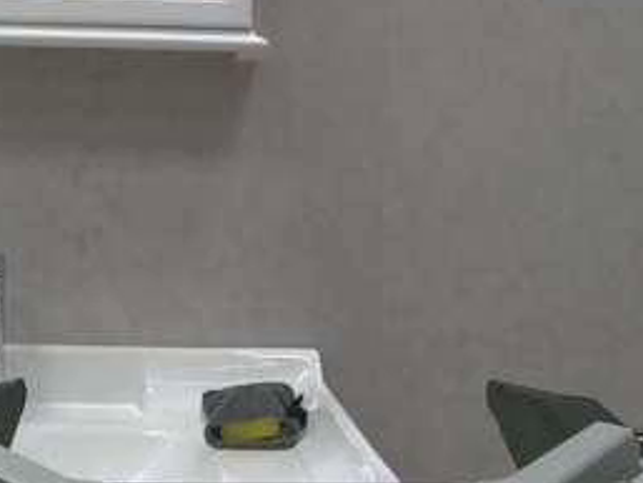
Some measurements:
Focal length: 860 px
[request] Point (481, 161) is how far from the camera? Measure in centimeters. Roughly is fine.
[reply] 116 cm
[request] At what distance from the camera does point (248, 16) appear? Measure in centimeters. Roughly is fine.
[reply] 101 cm
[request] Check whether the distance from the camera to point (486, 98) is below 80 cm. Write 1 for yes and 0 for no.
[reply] 0
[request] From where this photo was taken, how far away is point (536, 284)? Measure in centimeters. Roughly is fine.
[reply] 119 cm
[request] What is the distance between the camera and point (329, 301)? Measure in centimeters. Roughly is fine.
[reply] 114 cm
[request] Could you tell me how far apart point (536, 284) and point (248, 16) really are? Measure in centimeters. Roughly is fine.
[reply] 52 cm
